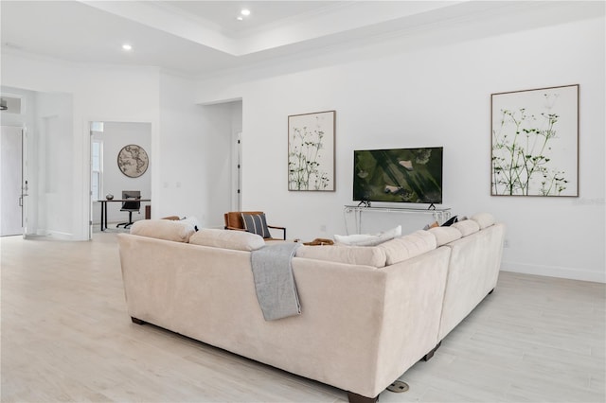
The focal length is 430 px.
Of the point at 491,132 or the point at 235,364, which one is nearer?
the point at 235,364

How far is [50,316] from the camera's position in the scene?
139 inches

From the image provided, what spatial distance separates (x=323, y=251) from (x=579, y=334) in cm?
230

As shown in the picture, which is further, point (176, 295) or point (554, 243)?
point (554, 243)

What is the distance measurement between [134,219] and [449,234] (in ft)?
33.8

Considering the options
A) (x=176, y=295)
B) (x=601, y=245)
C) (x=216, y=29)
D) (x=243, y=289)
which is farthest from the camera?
(x=216, y=29)

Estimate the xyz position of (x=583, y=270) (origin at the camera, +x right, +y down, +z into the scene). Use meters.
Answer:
(3.25, 0.80, 4.98)

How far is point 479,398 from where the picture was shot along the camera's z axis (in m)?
2.23

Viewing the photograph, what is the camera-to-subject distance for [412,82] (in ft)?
20.0

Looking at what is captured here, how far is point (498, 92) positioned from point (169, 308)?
471cm

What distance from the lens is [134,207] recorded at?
10320 mm

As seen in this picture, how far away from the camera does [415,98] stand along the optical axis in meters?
6.09

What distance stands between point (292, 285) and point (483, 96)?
4458mm

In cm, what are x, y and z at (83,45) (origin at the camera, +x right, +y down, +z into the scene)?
(-353, -251, 693)

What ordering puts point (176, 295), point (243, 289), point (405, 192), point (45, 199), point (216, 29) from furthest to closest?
point (45, 199), point (216, 29), point (405, 192), point (176, 295), point (243, 289)

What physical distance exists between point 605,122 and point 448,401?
417 cm

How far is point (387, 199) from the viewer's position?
607cm

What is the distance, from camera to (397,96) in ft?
20.5

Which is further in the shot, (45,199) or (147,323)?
(45,199)

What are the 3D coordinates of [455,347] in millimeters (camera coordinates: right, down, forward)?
(1042, 997, 2928)

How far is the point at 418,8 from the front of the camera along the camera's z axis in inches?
217

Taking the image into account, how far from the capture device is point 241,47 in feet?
24.1

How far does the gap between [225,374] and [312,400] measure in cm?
58
